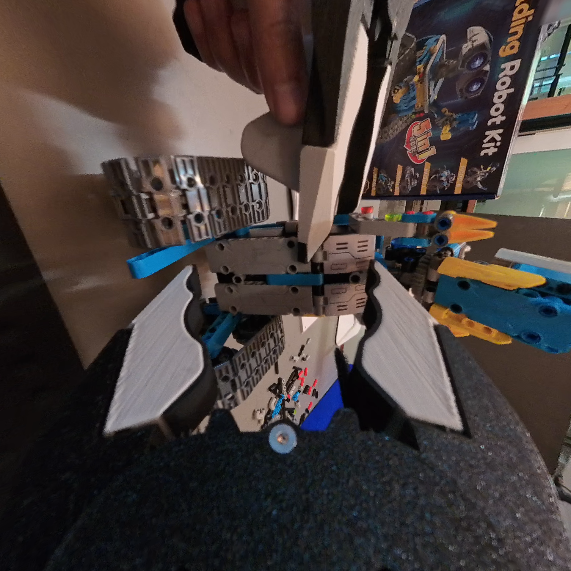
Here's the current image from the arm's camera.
In this image, the depth of the grey track located at (185, 197) is roughly 0.112 metres.
Seen from the camera, the kit box located at (448, 108) lies at a depth of 0.346 metres.
Out of the spot at pixel (188, 519) and the spot at pixel (263, 397), the one further from the camera is the spot at pixel (263, 397).
Measured in 3D, the distance from the kit box located at (448, 108) to the grey track located at (185, 197) is 0.424 metres.
The spot at pixel (48, 134) appears at a camera distance of 0.137 metres.
The scene depth at the spot at pixel (162, 287) is 0.207 metres.
